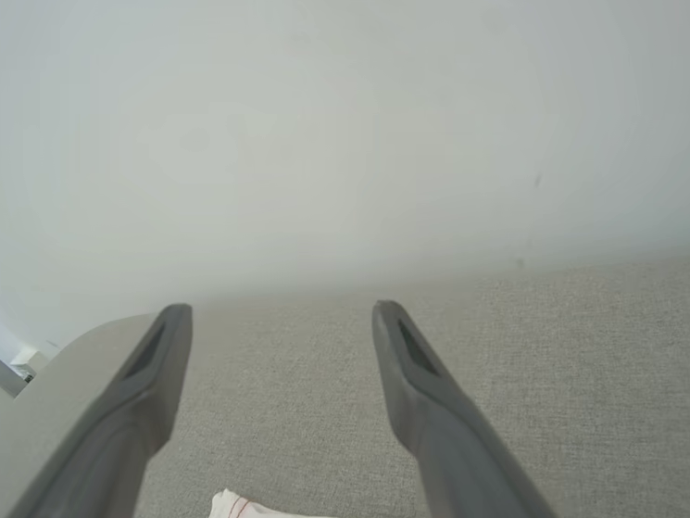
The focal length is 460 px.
more distant of point x=20, y=192 / point x=501, y=357	point x=20, y=192
excess range of point x=538, y=398 relative to point x=656, y=506	6.5 centimetres
front-most of point x=228, y=410, point x=366, y=115	point x=228, y=410
lens-to-point x=673, y=120 distance	38.2 centimetres
Euclidean distance point x=538, y=398 to point x=673, y=120	27.2 centimetres
point x=228, y=410 distance from point x=501, y=357	20.8 centimetres
